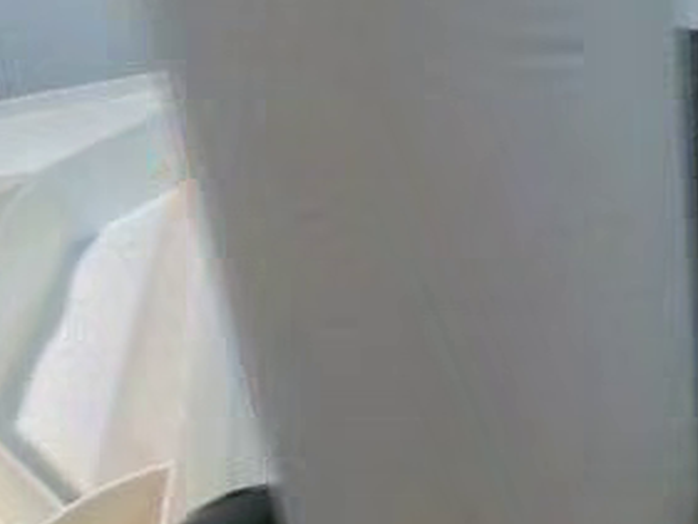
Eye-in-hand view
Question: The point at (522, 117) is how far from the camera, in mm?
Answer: It's about 61 millimetres away.

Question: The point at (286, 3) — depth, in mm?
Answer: About 62 millimetres.

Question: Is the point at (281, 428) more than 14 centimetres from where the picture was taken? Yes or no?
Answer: No.

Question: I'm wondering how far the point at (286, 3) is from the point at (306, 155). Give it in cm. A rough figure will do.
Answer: Close to 1 centimetre.

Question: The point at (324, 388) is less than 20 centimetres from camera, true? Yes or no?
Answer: Yes.

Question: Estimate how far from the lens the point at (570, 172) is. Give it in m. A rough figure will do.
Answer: 0.06 metres from the camera.

